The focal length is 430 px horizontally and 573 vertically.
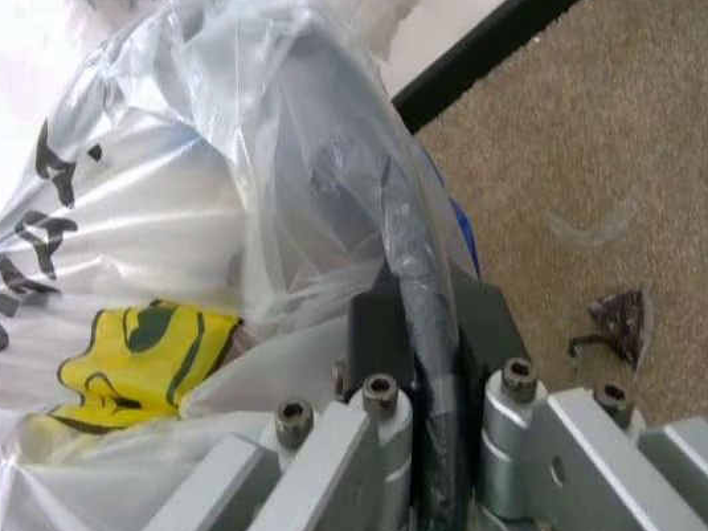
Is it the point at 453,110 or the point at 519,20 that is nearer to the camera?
the point at 519,20

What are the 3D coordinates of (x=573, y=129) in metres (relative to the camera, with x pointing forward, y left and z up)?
(0.399, -0.207, 0.096)

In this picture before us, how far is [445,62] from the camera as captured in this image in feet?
1.491

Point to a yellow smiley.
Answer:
(140, 352)

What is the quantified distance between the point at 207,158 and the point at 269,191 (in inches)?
1.24

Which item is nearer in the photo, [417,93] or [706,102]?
[706,102]

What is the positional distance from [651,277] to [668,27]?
0.167 meters

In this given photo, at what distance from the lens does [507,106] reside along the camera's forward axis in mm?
448

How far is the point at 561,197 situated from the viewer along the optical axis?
0.393 metres

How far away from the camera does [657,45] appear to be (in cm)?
36.5

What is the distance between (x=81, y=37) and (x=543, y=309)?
1.369 feet

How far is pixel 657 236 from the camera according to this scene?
1.110 ft

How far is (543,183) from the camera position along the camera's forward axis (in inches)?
16.04

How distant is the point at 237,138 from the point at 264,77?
0.017m

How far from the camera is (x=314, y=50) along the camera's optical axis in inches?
4.69

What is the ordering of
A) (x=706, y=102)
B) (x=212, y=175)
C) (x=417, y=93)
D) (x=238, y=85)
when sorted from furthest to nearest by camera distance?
(x=417, y=93) → (x=706, y=102) → (x=212, y=175) → (x=238, y=85)

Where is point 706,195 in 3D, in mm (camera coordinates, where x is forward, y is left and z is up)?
(323, -274, 41)

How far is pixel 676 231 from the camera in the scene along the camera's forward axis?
330mm
